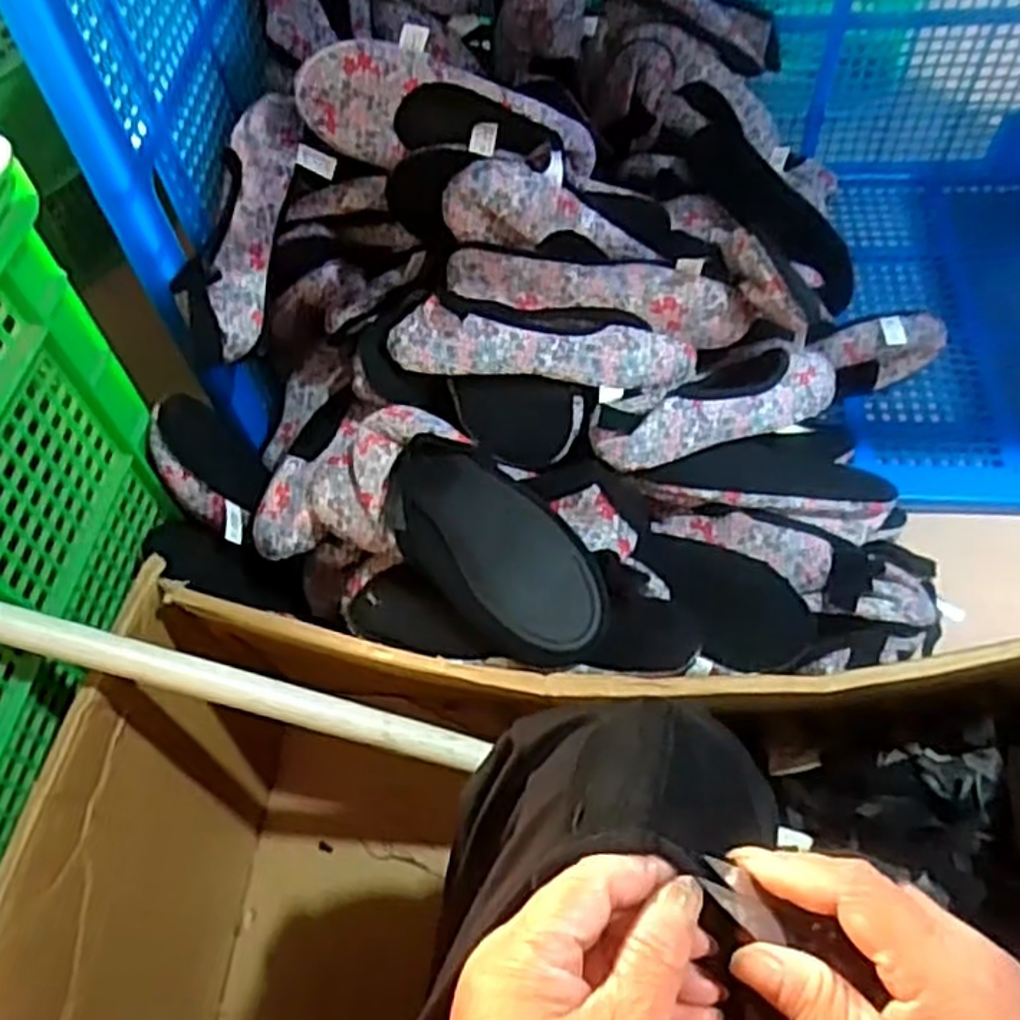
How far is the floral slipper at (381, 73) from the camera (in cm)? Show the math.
Opposite edges: (294, 79), (594, 162)
True size across the view ≈ 26.1 cm
Size in the image = √((594 - 294)² + (162 - 79)²) = 311 px
Focal length ≈ 900 px
Depth = focal length · true size / size in the image = 900 · 26.1 / 311 = 75.5 cm
